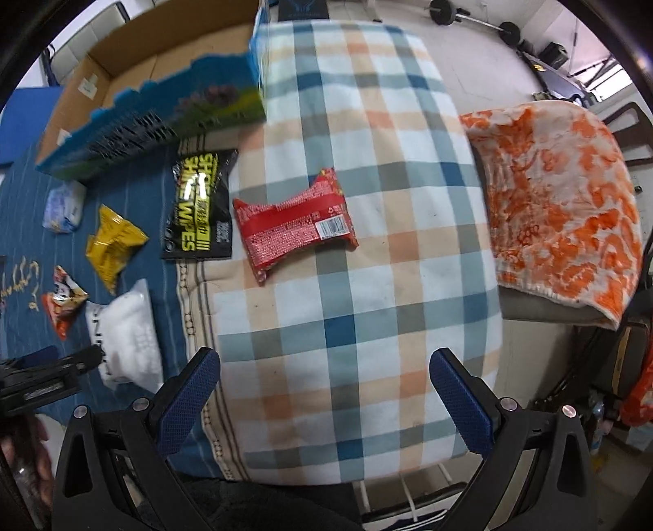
1. Give the pixel coordinates of the black pouch. Answer 'not visible' if you can't see it.
(202, 206)
2. how far away is the point at (336, 396) from the camera in this shot
Roughly is fine. Spell it out.
Twenty-four centimetres
3. Camera distance of the point at (281, 113)? Roughly is fine. Spell it out.
Twenty-four centimetres
4. Judge whether the checked cloth at (367, 306) lies more than 40 centimetres away from the camera. (yes/no)
Answer 'not visible' if you can't see it.
No
